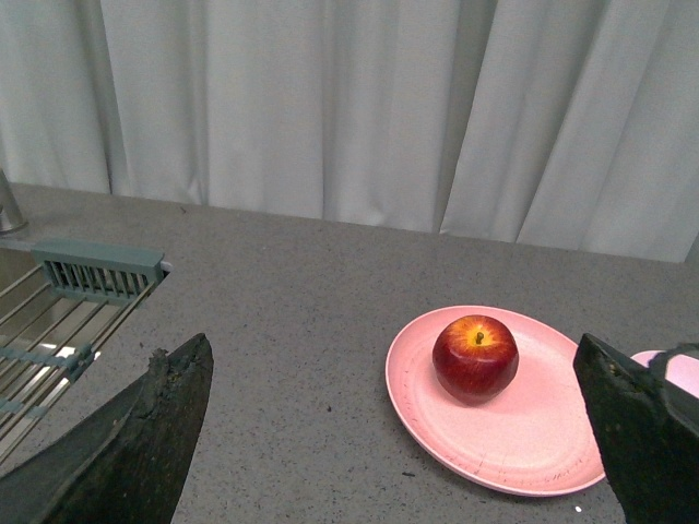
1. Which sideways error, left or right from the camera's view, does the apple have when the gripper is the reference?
right
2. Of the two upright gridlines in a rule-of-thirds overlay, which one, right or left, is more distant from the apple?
left
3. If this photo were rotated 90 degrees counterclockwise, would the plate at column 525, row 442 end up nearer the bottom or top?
top
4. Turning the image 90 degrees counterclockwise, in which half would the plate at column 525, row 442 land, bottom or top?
top
